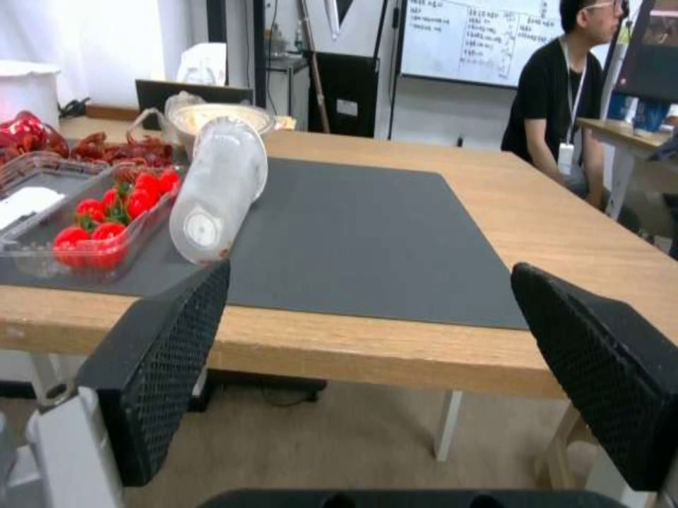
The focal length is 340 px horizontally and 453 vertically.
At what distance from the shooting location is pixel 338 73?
2621 millimetres

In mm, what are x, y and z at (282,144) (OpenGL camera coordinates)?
(-122, 177, -718)

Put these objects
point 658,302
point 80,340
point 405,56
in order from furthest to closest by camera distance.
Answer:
1. point 405,56
2. point 658,302
3. point 80,340

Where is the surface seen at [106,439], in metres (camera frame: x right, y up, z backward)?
(-0.044, -0.026, -0.064)

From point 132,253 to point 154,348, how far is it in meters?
0.278

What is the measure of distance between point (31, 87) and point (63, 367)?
77.9 cm

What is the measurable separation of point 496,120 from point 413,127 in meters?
0.686

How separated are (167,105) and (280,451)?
0.804m

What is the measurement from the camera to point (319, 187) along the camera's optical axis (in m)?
0.518

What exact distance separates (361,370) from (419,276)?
11.3 centimetres

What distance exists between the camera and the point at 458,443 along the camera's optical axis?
1125 mm

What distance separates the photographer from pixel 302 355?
241 mm

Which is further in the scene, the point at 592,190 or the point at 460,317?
the point at 592,190

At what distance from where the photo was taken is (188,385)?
3.45 inches

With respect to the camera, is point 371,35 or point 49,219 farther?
point 371,35

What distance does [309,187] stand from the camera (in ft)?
1.690

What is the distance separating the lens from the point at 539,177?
638 mm

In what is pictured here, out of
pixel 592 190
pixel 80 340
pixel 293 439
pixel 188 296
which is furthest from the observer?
pixel 592 190

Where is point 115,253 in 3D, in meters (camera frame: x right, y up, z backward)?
(-0.191, 0.002, -0.287)

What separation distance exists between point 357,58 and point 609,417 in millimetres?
2742

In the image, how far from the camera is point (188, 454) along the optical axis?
1012mm

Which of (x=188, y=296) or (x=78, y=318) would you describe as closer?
(x=188, y=296)

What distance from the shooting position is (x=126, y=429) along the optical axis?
2.57 inches
